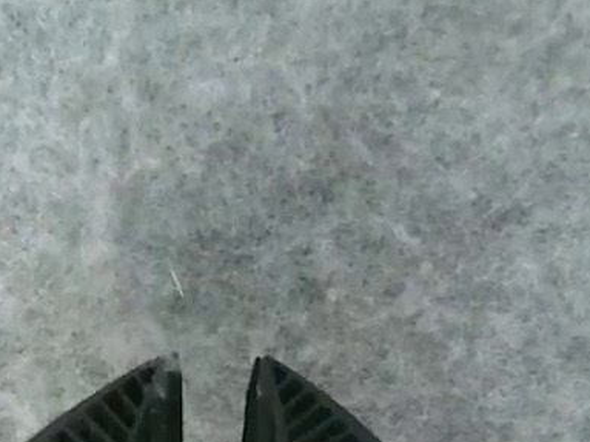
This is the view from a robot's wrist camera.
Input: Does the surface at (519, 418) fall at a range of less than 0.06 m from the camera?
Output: no
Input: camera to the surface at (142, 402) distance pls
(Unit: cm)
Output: 10.7 cm
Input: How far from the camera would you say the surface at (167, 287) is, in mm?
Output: 136 mm
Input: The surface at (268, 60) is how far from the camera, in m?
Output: 0.138 m
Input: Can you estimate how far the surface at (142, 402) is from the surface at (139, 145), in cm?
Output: 5.3 cm
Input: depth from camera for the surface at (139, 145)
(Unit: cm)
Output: 13.7 cm
